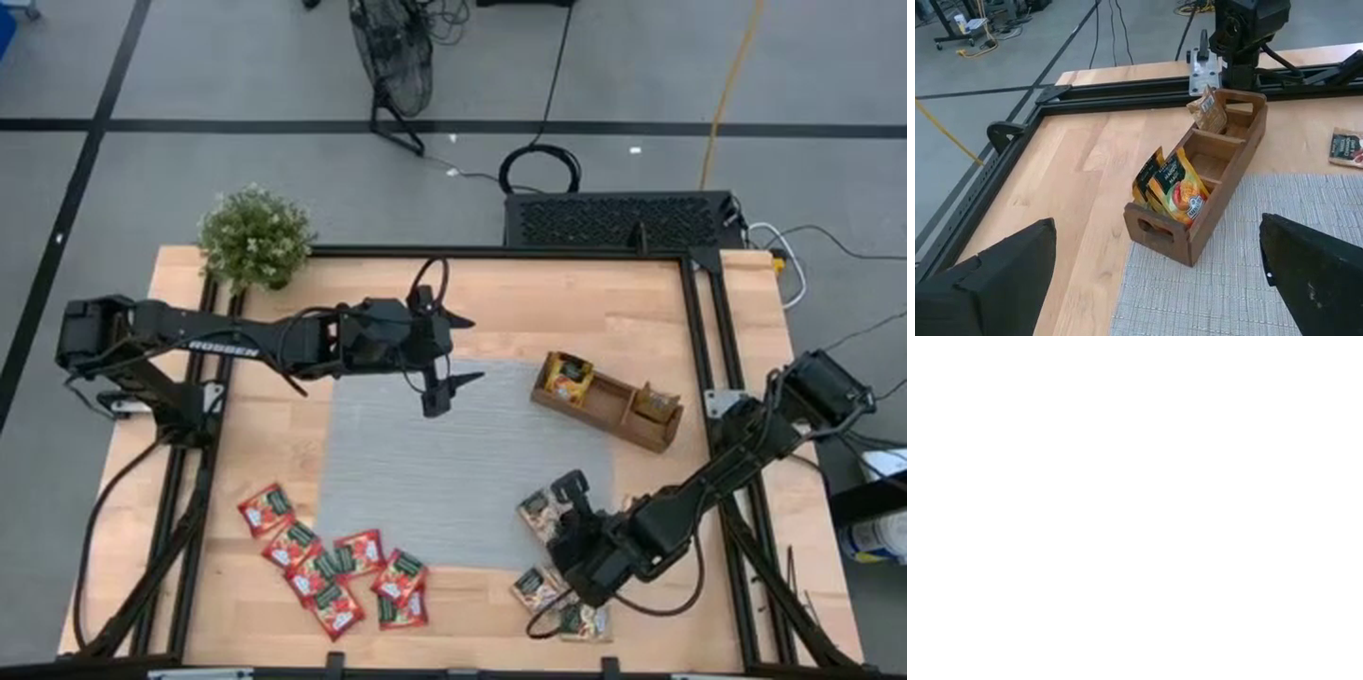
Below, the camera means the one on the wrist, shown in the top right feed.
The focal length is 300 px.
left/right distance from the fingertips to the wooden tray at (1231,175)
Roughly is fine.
It comes to 11 cm to the right.
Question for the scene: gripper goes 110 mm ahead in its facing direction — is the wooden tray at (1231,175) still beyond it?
yes
